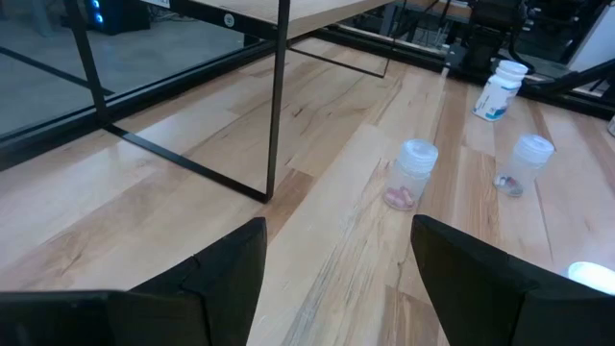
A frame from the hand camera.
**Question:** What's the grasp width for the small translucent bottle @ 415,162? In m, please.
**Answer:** 0.032 m, roughly.

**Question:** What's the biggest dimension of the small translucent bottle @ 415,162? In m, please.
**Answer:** Somewhere around 0.067 m.

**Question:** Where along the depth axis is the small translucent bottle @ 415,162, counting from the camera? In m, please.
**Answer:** 0.267 m, roughly.

